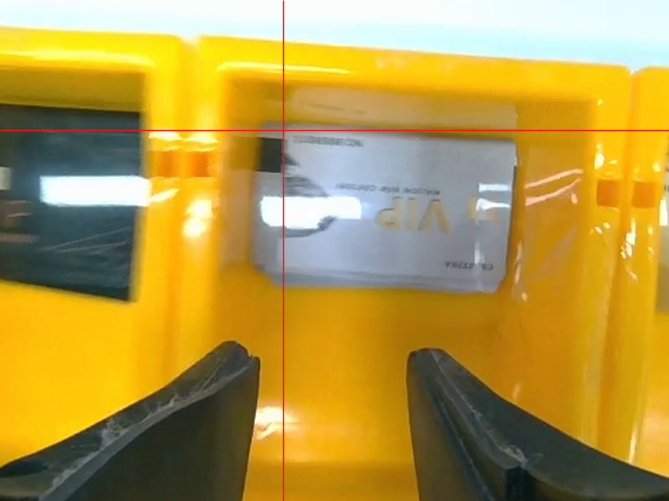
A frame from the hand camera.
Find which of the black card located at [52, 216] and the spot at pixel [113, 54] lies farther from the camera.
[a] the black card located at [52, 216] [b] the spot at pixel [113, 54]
[a]
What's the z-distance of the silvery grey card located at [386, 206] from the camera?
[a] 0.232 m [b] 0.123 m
[a]
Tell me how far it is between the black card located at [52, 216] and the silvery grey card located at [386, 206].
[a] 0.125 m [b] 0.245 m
[a]
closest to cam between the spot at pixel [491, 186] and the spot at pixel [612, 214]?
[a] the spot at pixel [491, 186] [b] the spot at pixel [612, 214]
[b]
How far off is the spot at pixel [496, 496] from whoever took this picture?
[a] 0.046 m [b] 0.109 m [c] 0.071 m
[c]
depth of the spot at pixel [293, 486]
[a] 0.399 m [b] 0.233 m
[b]
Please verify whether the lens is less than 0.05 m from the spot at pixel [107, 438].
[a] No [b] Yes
[a]
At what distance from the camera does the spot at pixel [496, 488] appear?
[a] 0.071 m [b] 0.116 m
[a]
